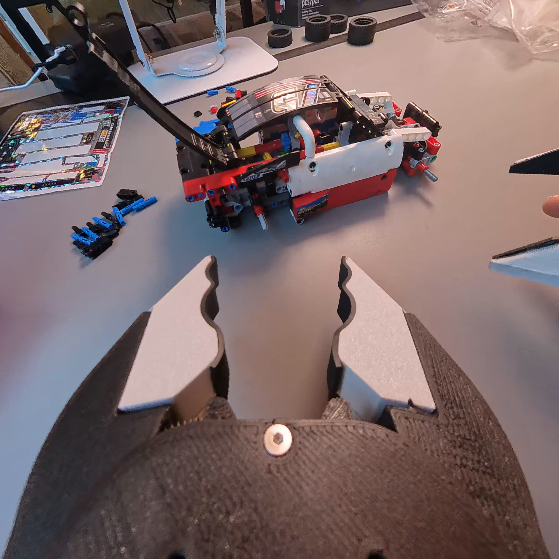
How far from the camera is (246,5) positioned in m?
1.456

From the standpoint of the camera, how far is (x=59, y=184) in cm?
25.9

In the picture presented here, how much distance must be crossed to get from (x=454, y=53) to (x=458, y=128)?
19.5 cm

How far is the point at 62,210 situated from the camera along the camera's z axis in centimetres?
24.2

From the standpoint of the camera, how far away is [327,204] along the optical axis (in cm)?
21.0

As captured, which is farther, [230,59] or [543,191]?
[230,59]

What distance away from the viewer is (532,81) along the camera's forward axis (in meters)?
0.295

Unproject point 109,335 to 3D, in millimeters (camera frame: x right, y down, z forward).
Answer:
(-125, 41, 173)

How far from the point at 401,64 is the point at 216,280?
1.428 feet

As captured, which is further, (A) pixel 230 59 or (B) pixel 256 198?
(A) pixel 230 59

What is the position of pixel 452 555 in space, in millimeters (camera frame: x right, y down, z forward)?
(27, 43, 37)

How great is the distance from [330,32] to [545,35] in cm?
29.7

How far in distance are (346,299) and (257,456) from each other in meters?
0.069

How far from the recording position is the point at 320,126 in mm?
212

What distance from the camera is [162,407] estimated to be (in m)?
0.060

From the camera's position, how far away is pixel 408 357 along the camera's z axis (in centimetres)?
7.3

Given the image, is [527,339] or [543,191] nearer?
[527,339]

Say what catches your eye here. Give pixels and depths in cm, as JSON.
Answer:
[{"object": "grey table", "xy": [423, 302], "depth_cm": 16.8}, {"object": "sticker sheet", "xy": [57, 148], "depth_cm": 29.8}]
